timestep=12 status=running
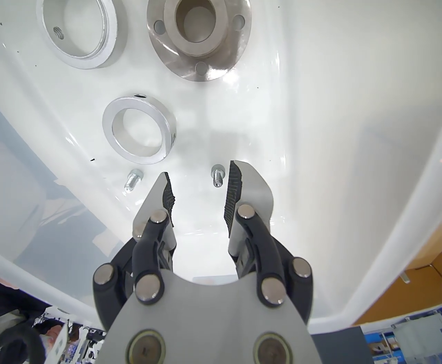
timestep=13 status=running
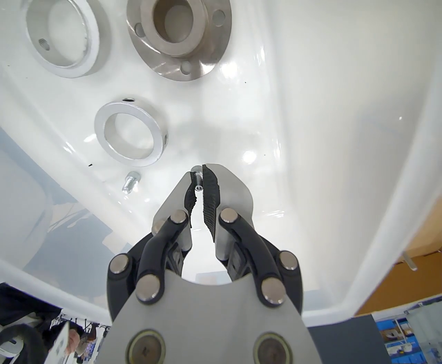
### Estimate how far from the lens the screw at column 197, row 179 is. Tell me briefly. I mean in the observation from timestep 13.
Approximately 12.3 cm.

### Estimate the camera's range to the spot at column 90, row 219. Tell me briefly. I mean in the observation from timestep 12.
The camera is 20.7 cm from the spot at column 90, row 219.

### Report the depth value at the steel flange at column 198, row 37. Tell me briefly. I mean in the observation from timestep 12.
Close to 8.5 cm.

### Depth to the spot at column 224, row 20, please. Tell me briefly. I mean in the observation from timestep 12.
It's roughly 7.2 cm from the lens.

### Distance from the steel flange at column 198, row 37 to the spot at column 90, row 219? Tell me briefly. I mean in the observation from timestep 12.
roughly 22.9 cm

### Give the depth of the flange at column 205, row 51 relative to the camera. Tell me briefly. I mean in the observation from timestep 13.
It's about 9.0 cm away.

